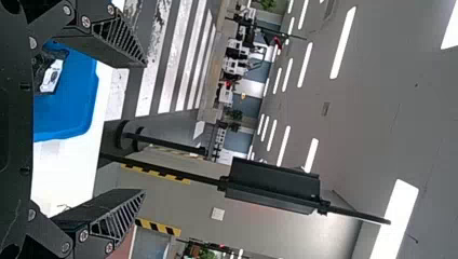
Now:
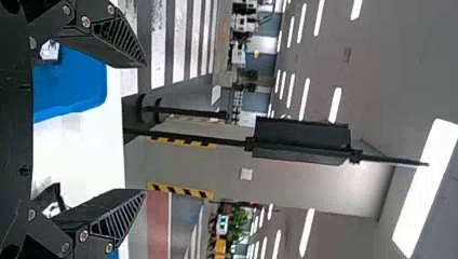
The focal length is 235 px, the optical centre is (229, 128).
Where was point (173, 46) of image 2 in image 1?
[163, 79]
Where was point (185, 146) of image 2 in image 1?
[159, 177]
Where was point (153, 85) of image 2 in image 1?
[138, 114]
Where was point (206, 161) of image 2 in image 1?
[179, 196]
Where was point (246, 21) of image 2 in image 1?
[237, 64]
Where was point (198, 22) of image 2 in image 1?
[191, 60]
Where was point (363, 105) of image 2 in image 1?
[336, 157]
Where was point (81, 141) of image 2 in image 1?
[56, 165]
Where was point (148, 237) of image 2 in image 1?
out of view
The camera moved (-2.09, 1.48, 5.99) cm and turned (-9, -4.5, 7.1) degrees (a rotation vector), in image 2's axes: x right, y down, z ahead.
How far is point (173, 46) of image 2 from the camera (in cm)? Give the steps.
In image 1: (163, 79)
Lens distortion: small
Corrected for the turn = (163, 79) rotated by (9, 4.5, -7.1) degrees = (172, 48)
Shift in y = 48 - 46 = 2 px, too small to triangulate
Depth ≈ 316.7 cm
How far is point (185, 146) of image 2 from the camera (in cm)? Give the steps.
In image 1: (159, 177)
Lens distortion: small
Corrected for the turn = (159, 177) rotated by (9, 4.5, -7.1) degrees = (184, 146)
Shift in x = 184 - 185 = -1 px, too small to triangulate
Depth ≈ 261.0 cm
